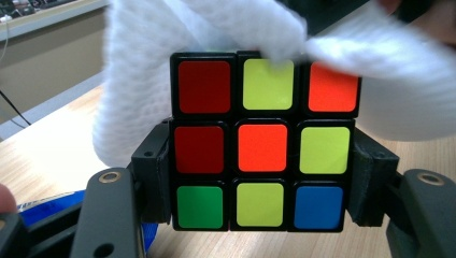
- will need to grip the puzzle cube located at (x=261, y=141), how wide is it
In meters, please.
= 0.060
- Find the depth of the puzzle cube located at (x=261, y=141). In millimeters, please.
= 76
